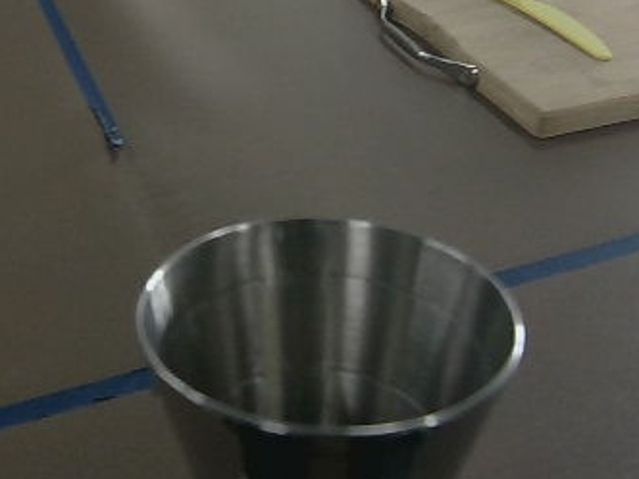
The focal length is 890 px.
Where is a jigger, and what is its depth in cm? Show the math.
Position in the image: (295, 437)
Opposite edges: (162, 401), (491, 401)
Size in pixels = 491 - 162 = 329 px
Physical size ≈ 6.3 cm
Depth = focal length × physical size / size in pixels = 890 × 6.3 / 329 = 17.0 cm
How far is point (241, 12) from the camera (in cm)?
61.3
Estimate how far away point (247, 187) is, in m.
0.443
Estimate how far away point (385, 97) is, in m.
0.517
